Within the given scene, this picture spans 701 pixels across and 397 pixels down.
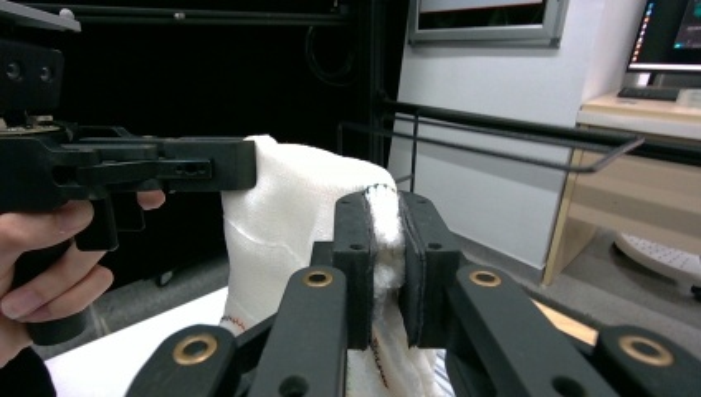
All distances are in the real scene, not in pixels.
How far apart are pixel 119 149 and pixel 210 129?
1.24m

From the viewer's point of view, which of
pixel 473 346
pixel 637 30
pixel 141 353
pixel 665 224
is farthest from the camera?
pixel 637 30

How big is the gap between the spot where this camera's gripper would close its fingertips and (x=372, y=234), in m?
0.02

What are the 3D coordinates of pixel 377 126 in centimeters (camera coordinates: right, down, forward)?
(11.9, -30.4, 152.5)

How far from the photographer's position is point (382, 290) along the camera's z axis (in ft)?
0.30

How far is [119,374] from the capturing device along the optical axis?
0.38m

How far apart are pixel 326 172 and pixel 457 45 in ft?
4.92

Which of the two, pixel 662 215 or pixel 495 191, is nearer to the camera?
pixel 662 215

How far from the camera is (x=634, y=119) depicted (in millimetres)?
1084

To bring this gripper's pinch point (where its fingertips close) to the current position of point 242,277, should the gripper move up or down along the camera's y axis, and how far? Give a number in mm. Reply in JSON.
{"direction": "down", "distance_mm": 33}

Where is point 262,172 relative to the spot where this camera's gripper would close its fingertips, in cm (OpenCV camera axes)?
(-5.1, -1.9, 6.0)

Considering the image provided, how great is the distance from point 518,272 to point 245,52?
1402 mm

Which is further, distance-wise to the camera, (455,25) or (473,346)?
(455,25)

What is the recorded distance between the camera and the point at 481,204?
1577 millimetres

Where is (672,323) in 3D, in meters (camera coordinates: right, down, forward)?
(1.152, 0.447, 1.277)

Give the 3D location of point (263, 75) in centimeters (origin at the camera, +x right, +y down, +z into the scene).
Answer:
(-32.4, -46.4, 135.2)

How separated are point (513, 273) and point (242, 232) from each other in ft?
5.26

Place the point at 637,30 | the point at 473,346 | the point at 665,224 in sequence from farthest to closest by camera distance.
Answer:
1. the point at 637,30
2. the point at 665,224
3. the point at 473,346

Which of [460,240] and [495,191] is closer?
[495,191]

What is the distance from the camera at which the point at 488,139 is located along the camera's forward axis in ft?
4.82

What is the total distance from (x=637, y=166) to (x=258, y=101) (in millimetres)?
1329

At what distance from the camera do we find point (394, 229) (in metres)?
0.10

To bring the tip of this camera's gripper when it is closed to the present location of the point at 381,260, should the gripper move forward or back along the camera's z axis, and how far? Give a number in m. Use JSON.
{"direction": "back", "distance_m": 0.020}

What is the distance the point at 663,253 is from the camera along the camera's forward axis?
1467 mm

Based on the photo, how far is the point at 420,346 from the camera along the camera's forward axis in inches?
3.18

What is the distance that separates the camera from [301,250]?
0.16m

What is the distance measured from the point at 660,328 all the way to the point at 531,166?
71.3 centimetres
